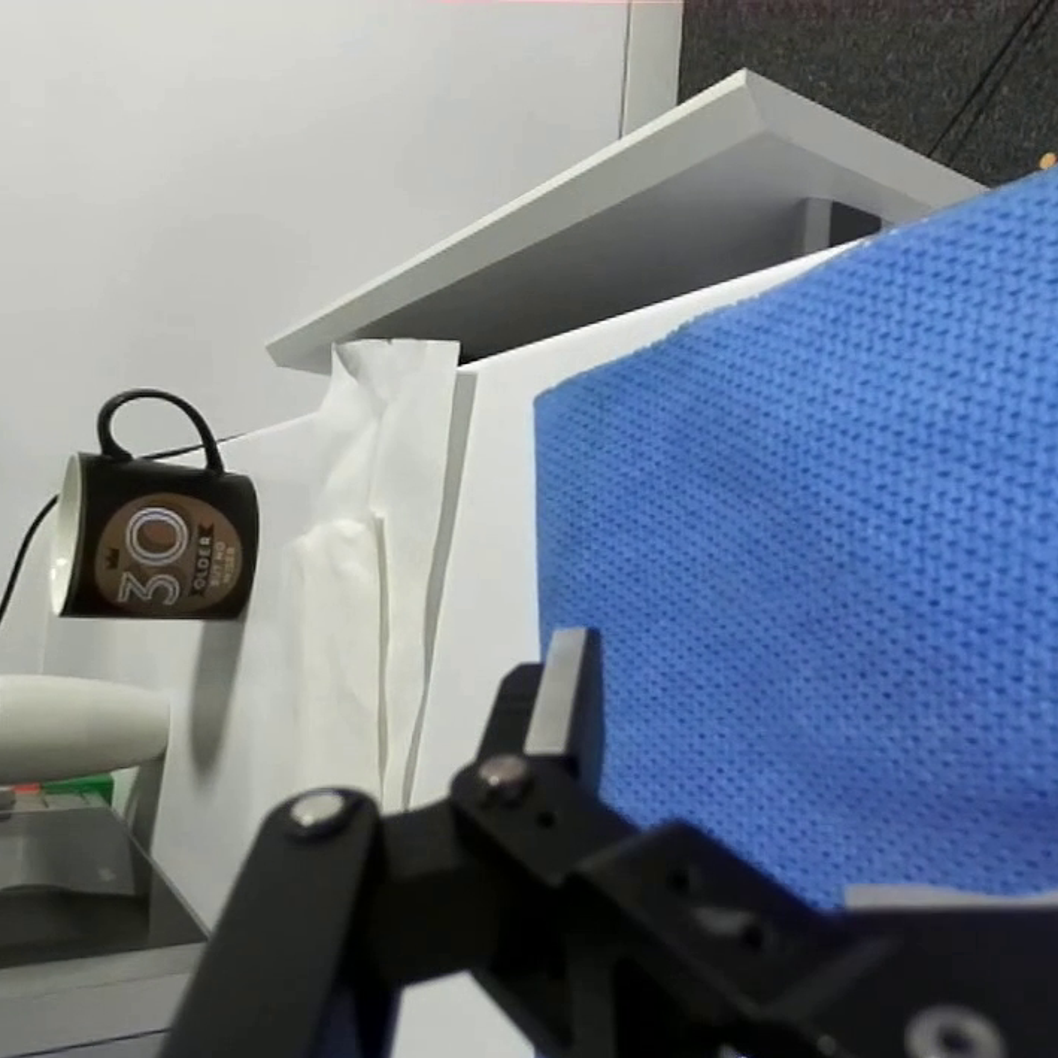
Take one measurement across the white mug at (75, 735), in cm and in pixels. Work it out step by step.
Actual span ≈ 6.4 cm
Opposite edges: (75, 678), (75, 776)
Span in the image = 776 - 678 = 98 px
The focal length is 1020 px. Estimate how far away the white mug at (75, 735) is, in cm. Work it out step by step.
Distance = focal length * actual span / span in the image = 1020 * 6.4 / 98 = 66.6 cm
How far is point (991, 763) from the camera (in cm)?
16.4
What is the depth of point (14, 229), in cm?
125.2
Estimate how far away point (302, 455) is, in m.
0.526
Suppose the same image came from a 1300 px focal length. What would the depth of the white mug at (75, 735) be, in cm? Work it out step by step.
Distance = focal length * actual span / span in the image = 1300 * 6.4 / 98 = 84.9 cm
